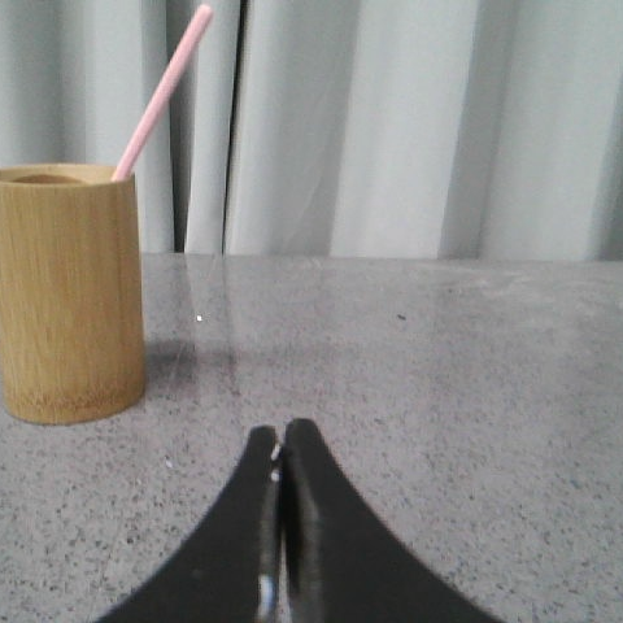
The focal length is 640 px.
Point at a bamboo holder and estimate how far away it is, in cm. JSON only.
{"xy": [59, 226], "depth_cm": 30.5}
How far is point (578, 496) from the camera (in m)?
0.297
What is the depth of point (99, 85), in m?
0.650
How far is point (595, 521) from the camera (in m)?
0.280
